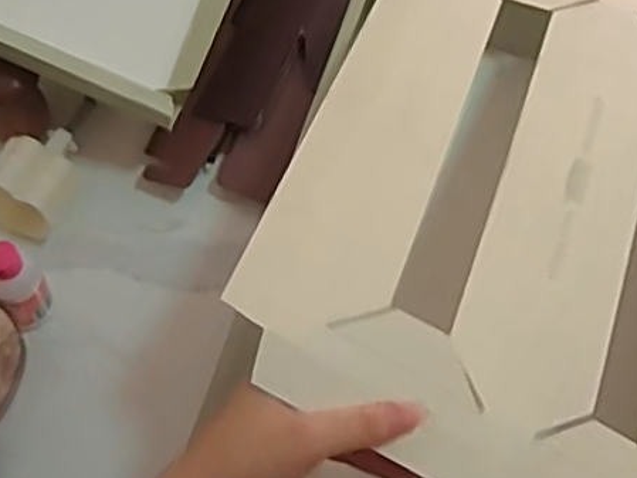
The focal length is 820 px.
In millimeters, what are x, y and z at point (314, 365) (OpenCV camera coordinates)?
(-3, 64, 426)

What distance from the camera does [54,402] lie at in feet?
1.844

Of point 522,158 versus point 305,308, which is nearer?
point 305,308

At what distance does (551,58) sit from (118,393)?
0.377 meters

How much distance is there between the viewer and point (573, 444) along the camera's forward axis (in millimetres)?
444

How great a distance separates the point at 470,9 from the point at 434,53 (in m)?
0.066

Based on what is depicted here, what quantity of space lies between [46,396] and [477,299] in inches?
11.92

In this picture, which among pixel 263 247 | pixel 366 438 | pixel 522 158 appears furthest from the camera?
pixel 522 158

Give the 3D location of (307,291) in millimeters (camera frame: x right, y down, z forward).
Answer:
(-7, 28, 439)

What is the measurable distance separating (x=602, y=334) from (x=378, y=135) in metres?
0.167

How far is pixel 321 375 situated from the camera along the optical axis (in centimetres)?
42.6

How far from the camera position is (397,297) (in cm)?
45.4

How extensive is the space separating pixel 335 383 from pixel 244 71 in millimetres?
322

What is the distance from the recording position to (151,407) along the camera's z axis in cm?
56.7

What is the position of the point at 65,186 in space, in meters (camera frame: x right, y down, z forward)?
(-0.193, -0.040, 0.606)

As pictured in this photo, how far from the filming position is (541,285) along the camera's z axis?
0.485 meters

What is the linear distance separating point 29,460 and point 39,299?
0.360 ft

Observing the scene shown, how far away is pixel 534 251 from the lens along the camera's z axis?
49.6cm

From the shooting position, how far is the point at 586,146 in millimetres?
545

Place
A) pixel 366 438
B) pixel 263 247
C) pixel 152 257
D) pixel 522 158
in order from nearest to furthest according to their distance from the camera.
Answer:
pixel 366 438 → pixel 263 247 → pixel 522 158 → pixel 152 257

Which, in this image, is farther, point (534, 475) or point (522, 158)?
point (522, 158)

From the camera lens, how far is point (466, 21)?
581mm

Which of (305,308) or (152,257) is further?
(152,257)
